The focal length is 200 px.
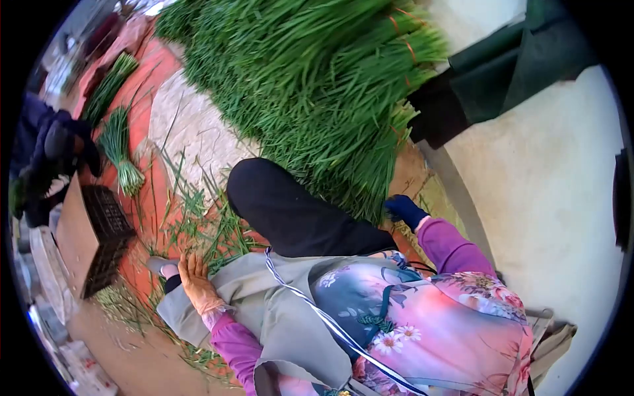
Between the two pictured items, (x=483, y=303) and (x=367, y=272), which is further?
(x=367, y=272)

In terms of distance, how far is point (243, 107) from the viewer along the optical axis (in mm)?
616

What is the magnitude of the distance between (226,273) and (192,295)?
0.444ft

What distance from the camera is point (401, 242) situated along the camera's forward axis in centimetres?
81.7

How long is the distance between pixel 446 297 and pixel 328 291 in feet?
0.51

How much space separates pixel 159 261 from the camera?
628 mm

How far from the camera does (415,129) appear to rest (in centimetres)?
75.2

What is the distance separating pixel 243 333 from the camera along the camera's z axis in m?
0.33

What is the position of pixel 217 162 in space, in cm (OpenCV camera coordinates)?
(-40.1, -14.8, 71.2)

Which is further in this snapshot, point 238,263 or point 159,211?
point 159,211

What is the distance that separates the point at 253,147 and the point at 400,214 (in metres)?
0.57

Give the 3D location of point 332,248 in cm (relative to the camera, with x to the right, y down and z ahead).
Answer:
(2.2, 8.3, 34.7)

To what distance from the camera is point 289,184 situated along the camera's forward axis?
0.35 meters

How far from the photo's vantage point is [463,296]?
14.9cm

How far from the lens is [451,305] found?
153mm

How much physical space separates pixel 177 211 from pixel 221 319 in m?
0.55

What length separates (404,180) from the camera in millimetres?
854

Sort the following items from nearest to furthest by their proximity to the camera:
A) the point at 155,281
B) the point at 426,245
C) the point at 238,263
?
the point at 426,245
the point at 238,263
the point at 155,281

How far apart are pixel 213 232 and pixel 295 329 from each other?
2.005ft

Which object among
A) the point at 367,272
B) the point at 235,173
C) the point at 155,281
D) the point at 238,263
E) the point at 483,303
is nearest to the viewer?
the point at 483,303

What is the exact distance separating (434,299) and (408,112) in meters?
0.70

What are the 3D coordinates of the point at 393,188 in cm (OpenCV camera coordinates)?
(32.4, -5.4, 85.2)
